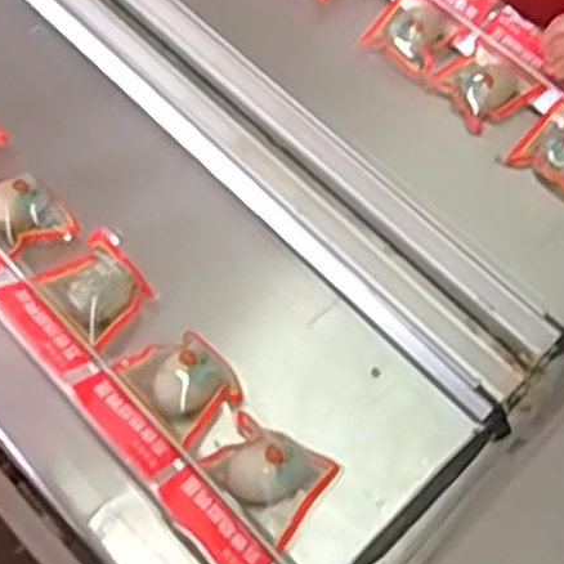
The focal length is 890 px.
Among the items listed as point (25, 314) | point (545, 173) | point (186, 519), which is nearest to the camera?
point (186, 519)

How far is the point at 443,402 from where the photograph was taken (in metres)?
0.768

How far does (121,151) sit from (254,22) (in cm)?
25.0

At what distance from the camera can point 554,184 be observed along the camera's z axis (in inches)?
34.98

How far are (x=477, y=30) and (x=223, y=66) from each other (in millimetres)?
279

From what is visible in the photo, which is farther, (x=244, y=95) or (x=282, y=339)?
(x=244, y=95)

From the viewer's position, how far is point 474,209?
0.920 m

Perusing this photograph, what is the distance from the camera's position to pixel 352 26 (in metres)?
0.995

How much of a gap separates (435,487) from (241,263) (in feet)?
0.857

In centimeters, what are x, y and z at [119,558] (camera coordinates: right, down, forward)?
(-12.4, 20.7, 69.6)

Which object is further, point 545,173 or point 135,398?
point 545,173

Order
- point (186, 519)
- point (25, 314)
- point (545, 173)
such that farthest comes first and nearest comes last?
1. point (545, 173)
2. point (25, 314)
3. point (186, 519)

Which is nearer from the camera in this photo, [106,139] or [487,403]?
[487,403]

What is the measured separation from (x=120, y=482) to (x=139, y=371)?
0.282 ft

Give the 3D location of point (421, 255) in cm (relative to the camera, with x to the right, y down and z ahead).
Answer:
(12.7, -2.5, 82.2)

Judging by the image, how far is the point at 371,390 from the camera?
77.6 centimetres

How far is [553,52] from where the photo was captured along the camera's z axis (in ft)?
2.886

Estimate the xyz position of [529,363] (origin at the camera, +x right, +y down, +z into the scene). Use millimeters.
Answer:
(210, 68, 782)

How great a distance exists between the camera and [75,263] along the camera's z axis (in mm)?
769

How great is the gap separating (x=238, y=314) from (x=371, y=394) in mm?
134

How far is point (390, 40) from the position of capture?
94.4 centimetres

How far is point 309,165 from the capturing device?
0.861 metres

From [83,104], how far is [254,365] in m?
0.340
